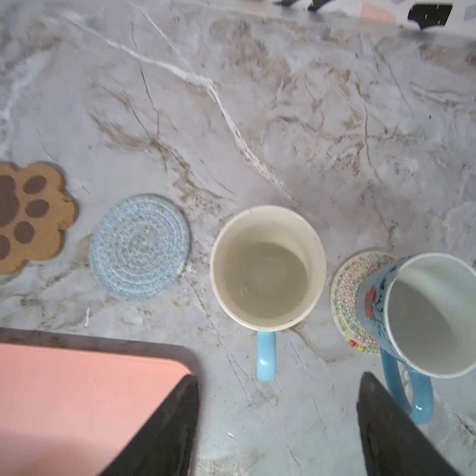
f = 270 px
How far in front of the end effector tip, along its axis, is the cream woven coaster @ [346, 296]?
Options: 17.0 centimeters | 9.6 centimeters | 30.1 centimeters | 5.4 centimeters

17.0 centimeters

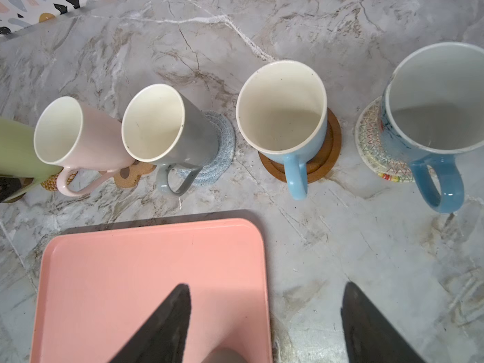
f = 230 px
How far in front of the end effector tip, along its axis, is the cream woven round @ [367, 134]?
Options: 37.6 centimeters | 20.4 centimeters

20.4 centimeters

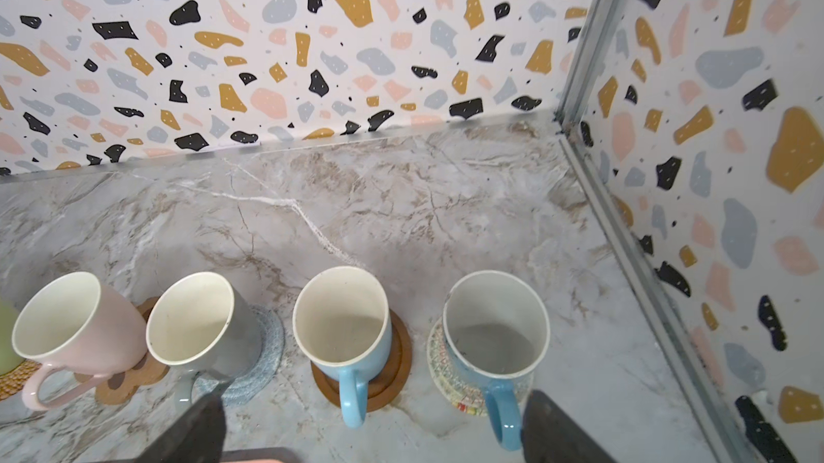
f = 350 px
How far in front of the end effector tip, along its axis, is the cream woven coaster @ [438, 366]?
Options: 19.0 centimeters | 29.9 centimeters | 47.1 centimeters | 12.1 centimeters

19.0 centimeters

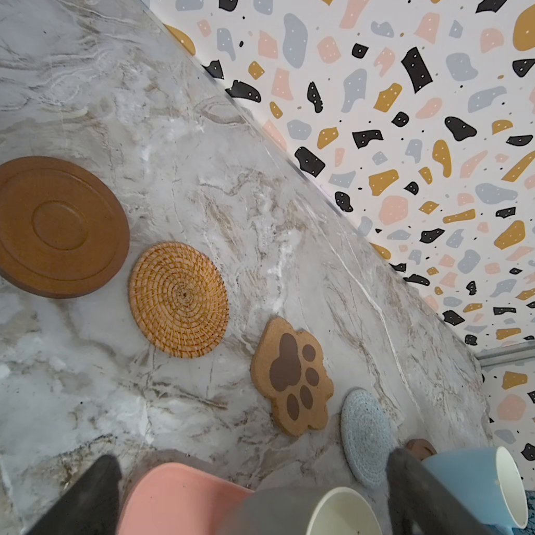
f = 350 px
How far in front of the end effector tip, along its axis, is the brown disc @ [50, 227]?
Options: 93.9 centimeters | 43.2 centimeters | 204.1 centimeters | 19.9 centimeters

19.9 centimeters

